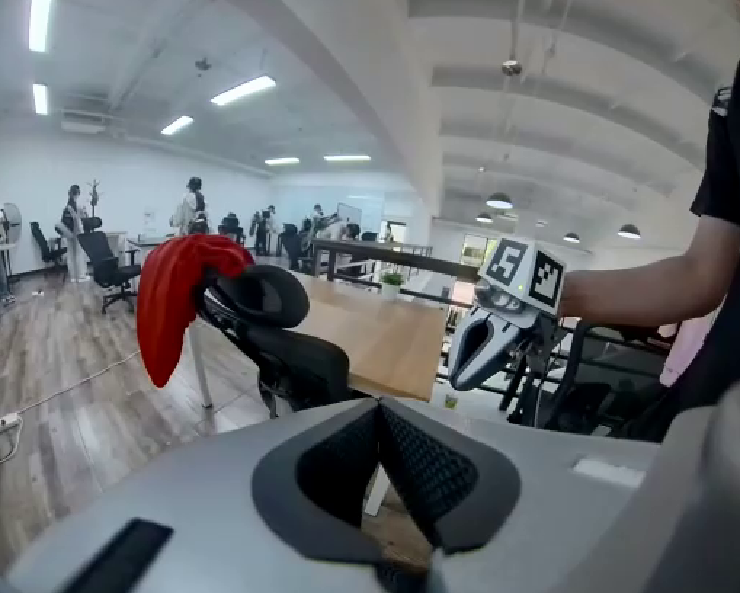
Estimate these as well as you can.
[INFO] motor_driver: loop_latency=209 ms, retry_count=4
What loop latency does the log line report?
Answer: 209 ms
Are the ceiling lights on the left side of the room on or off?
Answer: On
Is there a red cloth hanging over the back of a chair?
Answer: Yes, a red cloth is draped over a black office chair.
What's the z-distance of the clothing at [176, 294] from the camera? Use cm. Return JSON.
Answer: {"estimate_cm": 27.5}
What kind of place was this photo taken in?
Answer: A large open-plan office
